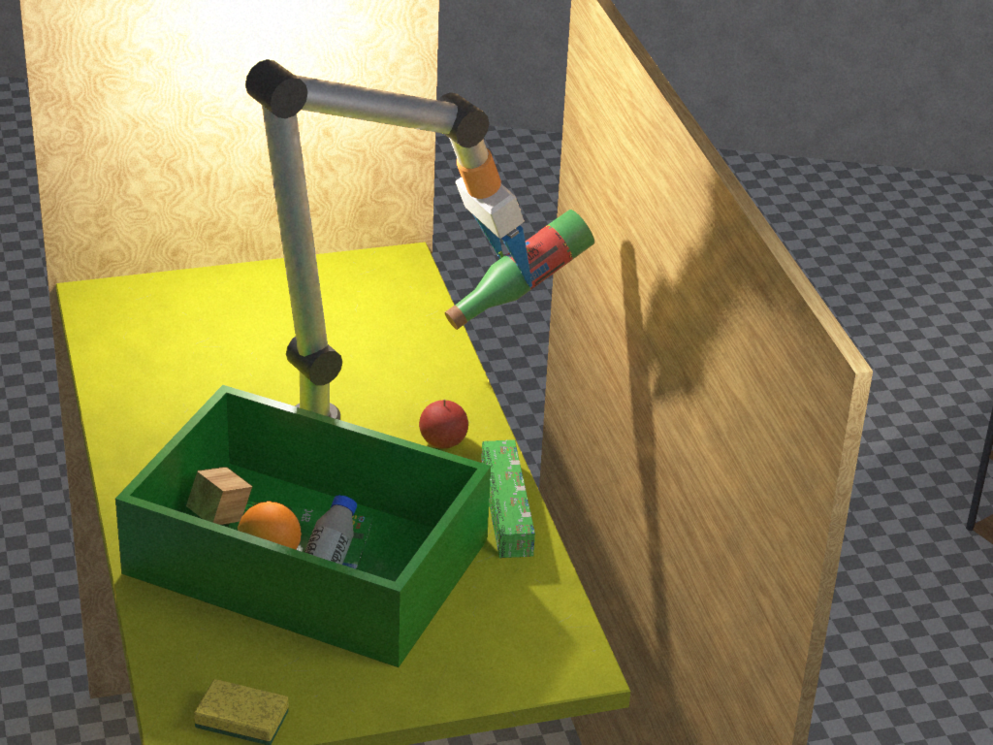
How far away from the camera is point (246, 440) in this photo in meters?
2.753

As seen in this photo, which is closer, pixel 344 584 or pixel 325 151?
pixel 344 584

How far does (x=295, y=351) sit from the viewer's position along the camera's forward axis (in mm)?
2769

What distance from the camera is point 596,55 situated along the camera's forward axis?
9.903ft

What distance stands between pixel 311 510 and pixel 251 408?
0.153 meters

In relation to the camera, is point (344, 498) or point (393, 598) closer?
point (393, 598)

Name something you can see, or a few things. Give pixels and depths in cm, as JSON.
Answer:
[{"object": "box", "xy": [508, 500], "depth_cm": 269.3}, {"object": "block", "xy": [218, 496], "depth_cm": 262.7}]

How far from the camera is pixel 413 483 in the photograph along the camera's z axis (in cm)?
267.1

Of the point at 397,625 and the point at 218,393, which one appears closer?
the point at 397,625

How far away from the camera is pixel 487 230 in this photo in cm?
291.0

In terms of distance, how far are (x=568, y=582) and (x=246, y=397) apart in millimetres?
479

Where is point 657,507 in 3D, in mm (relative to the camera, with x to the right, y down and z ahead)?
(230, 193, 3004)

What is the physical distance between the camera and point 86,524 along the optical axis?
11.150 ft

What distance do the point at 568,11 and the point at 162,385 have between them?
2.428 meters

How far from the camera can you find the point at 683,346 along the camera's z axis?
281.0cm

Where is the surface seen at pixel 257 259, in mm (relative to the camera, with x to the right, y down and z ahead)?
(-362, -171, 3195)

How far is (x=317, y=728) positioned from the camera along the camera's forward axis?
7.895 ft

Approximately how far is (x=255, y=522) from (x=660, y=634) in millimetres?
763
